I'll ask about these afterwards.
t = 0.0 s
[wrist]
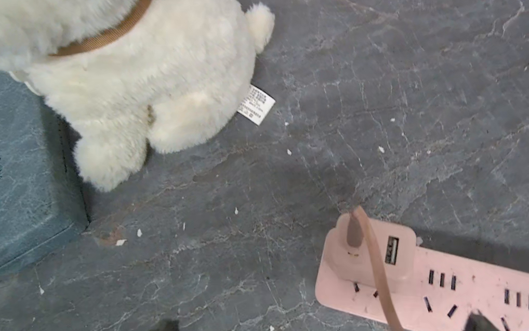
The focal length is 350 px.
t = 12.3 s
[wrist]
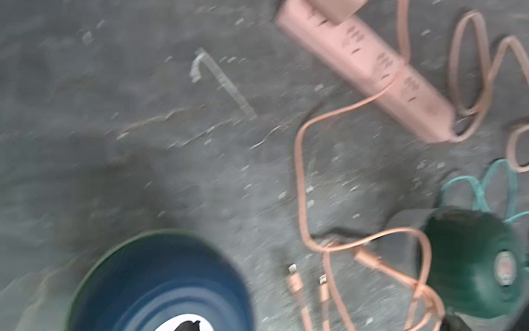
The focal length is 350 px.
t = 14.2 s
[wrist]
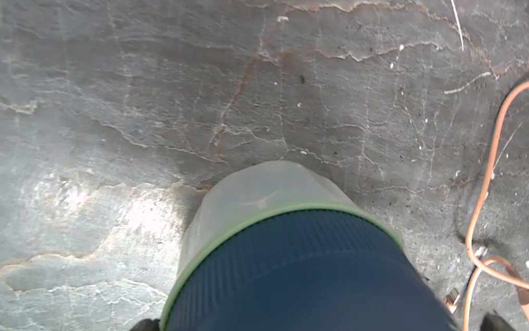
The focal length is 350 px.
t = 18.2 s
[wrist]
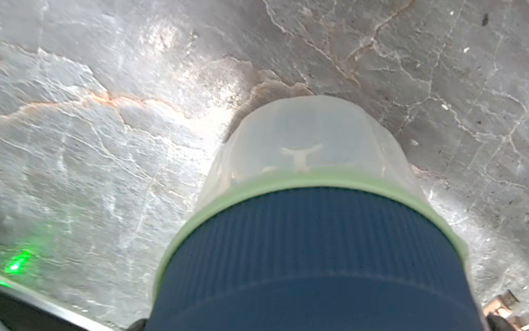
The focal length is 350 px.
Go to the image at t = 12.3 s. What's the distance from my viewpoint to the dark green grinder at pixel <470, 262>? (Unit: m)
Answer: 0.262 meters.
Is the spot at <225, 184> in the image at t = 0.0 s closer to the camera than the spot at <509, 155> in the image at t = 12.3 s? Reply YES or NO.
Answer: YES.
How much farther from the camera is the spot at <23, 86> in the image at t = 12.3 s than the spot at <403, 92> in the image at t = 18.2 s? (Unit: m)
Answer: 0.116 meters.
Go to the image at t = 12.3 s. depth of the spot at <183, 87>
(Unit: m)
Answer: 0.286 meters.
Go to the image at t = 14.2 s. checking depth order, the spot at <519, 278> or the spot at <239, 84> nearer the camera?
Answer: The spot at <239, 84>.
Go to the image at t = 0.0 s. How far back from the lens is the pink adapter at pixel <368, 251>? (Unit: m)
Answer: 0.166 meters.
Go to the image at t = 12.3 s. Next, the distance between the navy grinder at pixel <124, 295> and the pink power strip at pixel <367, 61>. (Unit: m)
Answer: 0.274 meters.
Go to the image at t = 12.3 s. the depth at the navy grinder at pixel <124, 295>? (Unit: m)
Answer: 0.161 meters.
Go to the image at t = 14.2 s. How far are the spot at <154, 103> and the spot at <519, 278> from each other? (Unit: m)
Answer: 0.259 meters.
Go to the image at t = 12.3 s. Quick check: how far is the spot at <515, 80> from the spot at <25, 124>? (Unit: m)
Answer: 0.594 meters.
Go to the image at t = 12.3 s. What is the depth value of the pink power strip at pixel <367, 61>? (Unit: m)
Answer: 0.328 meters.
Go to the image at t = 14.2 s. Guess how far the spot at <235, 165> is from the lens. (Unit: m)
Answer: 0.167 meters.
